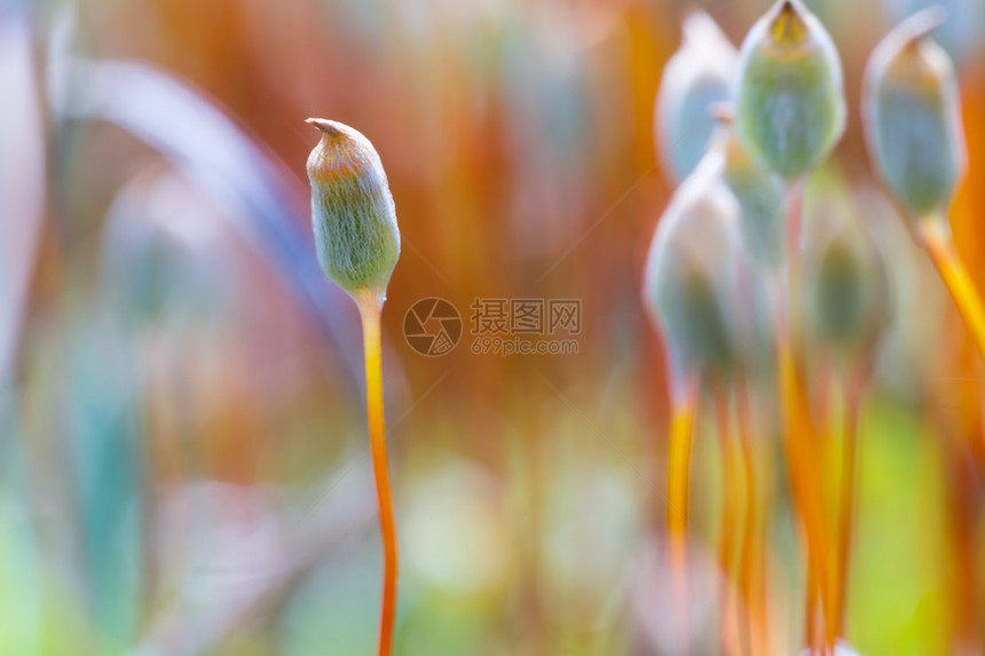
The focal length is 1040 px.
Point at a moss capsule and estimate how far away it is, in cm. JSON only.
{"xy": [915, 117], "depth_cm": 2.6}
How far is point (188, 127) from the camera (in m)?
0.027
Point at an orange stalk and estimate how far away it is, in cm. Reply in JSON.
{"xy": [802, 423], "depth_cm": 2.8}
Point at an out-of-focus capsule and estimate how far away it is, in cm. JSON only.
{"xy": [694, 274], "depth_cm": 2.6}
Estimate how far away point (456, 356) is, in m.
0.027
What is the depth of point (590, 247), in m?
0.028
